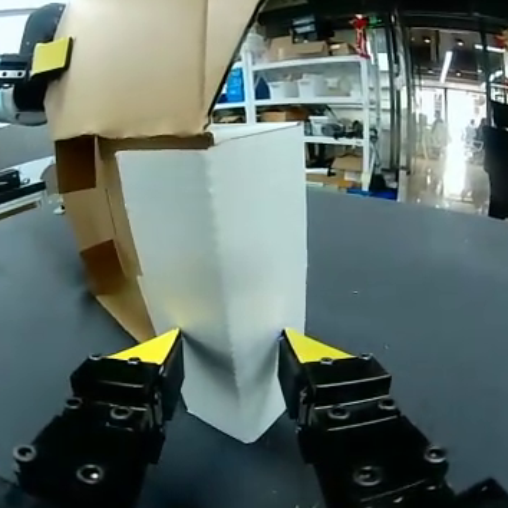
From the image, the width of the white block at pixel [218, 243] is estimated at 6 cm.
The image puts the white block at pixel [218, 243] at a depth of 8 cm.
